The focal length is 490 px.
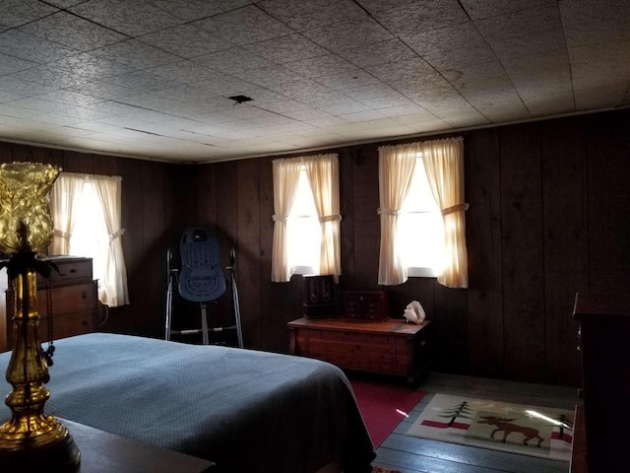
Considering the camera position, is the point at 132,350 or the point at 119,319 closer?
the point at 132,350

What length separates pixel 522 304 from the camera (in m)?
4.40

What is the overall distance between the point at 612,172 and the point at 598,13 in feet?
7.63

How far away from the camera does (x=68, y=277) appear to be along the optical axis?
4414 mm

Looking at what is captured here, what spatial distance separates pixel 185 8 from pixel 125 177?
159 inches

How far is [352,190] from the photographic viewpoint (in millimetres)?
5188

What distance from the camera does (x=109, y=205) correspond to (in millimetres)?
5355

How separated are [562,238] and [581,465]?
2.70 metres

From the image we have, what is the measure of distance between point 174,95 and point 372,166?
7.93 ft

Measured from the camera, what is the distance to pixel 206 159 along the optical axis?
238 inches

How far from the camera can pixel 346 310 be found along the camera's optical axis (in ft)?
16.2

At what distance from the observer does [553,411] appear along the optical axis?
365 centimetres

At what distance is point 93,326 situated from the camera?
15.2 ft

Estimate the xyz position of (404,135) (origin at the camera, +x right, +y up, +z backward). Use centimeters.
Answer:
(88, 100, -481)

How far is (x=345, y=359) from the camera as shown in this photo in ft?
15.2

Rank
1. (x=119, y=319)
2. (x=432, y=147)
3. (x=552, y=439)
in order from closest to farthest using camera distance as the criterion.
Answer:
(x=552, y=439)
(x=432, y=147)
(x=119, y=319)

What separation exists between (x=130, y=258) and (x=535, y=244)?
171 inches

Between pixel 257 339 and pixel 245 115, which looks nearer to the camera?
pixel 245 115

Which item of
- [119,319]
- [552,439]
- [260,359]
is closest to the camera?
[260,359]

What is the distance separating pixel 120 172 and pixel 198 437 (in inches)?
177

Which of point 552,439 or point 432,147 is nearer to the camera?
point 552,439

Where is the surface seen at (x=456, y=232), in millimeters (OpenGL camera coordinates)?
(1322, 41, -4559)

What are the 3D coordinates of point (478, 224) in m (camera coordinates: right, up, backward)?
(1.54, 0.12, -4.57)
